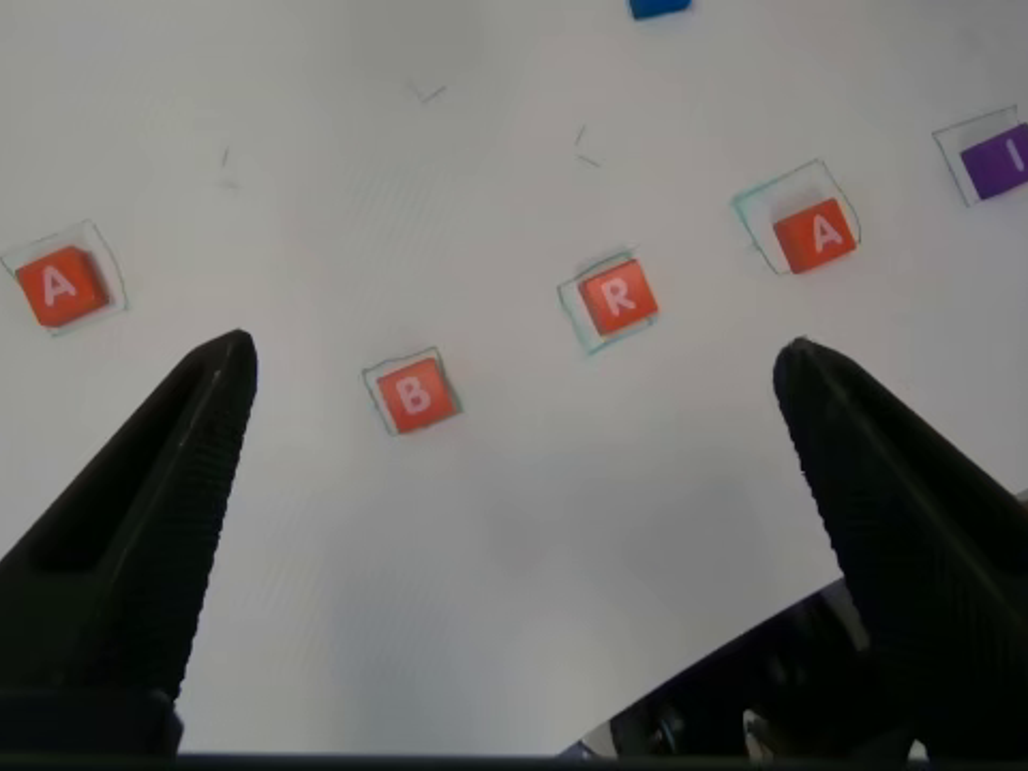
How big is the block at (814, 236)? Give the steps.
True span: about 3.3 cm
Opposite edges: (784, 250), (845, 222)
Apparent span = sqrt((845 - 784)^2 + (250 - 222)^2) = 67 px
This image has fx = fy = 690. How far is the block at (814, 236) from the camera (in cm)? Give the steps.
Depth = focal length * true span / apparent span = 690 * 3.3 / 67 = 34.0 cm
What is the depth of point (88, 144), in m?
0.348
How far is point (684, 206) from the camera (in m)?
0.366
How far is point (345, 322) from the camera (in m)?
0.353
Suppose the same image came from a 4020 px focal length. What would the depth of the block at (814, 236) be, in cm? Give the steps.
Depth = focal length * true span / apparent span = 4020 * 3.3 / 67 = 198.0 cm
